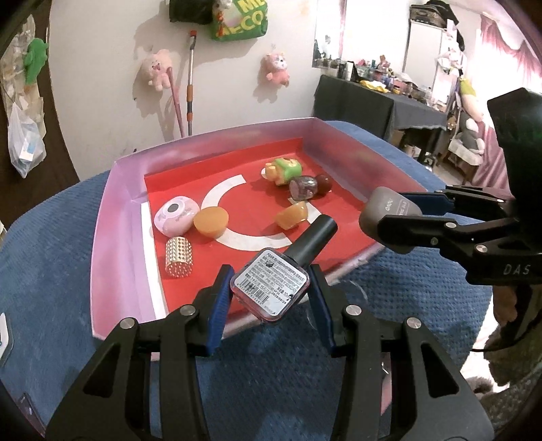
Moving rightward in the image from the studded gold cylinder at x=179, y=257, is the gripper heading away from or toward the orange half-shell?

toward

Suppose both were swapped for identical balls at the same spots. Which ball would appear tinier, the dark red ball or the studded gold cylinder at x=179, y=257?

the dark red ball

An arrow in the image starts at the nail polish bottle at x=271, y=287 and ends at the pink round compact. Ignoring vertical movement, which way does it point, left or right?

left

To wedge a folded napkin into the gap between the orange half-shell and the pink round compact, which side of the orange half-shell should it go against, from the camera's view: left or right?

left

